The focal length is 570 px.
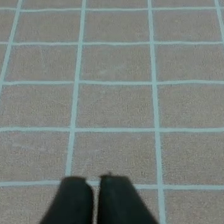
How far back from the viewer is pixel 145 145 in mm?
310

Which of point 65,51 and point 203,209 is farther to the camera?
point 65,51

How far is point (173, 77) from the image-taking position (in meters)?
0.349

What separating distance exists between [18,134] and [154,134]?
75 mm

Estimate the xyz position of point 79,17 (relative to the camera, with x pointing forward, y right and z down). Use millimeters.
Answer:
(391, -22, -66)

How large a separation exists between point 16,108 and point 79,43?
2.69 inches

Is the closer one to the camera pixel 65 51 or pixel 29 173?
pixel 29 173

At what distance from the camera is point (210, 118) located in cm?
32.5

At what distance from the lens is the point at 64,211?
0.319 feet

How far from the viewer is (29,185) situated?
0.290 metres

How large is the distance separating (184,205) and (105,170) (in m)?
0.044

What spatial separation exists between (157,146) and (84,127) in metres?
0.042

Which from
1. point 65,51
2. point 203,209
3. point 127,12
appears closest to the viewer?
point 203,209

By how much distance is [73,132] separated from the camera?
1.038 feet

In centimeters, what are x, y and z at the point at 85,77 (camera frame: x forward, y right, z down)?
(34.8, -1.6, -2.1)

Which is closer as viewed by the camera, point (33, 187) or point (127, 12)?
point (33, 187)

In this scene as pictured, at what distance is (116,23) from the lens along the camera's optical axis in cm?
38.6

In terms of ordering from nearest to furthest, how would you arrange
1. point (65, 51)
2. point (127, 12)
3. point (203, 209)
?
point (203, 209) → point (65, 51) → point (127, 12)

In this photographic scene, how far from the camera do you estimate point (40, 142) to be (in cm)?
31.1

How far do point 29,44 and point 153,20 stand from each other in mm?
86

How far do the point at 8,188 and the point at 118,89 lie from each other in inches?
3.66

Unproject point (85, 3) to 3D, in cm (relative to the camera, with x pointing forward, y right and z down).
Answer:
(40.2, -1.9, -7.8)

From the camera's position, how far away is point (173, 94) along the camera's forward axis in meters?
0.338
